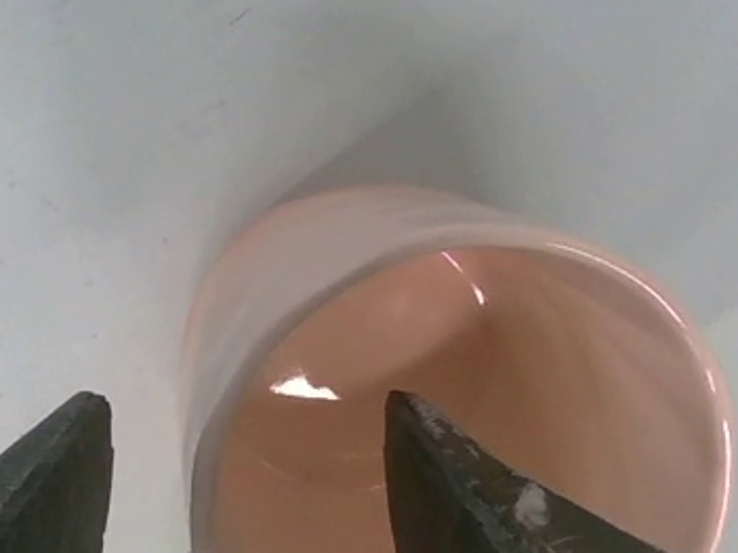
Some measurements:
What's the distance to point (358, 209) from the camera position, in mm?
Around 193 mm.
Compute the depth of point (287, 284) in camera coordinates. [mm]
155 mm from the camera.
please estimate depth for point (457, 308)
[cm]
Somewhere near 22.5 cm.
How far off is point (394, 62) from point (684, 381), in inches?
It's about 3.9 in.
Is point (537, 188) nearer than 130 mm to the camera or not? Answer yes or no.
no
